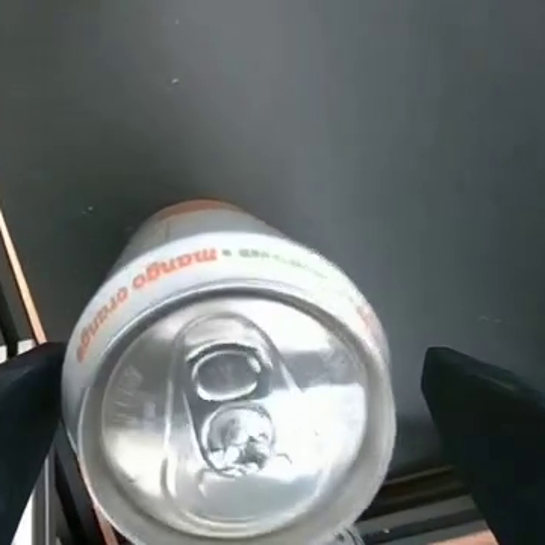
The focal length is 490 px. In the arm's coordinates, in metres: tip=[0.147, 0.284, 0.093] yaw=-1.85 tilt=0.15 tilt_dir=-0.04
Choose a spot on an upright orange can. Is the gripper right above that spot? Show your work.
Upright orange can: at (226, 397)
Spot straight below the gripper: (248, 357)
Error right in the image ≈ -0.005 m
Error up in the image ≈ 0.003 m
Image right, in the arm's axes = (cos(yaw), sin(yaw)) = (cos(-1.85), sin(-1.85)) = (-0.276, -0.961)
Image up, in the arm's axes = (-sin(yaw), cos(yaw)) = (0.961, -0.276)
Move = error right × image right + error up × image up = -0.005 × (-0.276, -0.961) + 0.003 × (0.961, -0.276) = (0.004, 0.004) m
Goal = tip + move = (0.147, 0.284) + (0.004, 0.004) = (0.151, 0.288) m
Distance to move = √(0.004² + 0.004²) = 0.006 m
Lined up (within 0.02 m)? 0.006 < 0.02, so yes
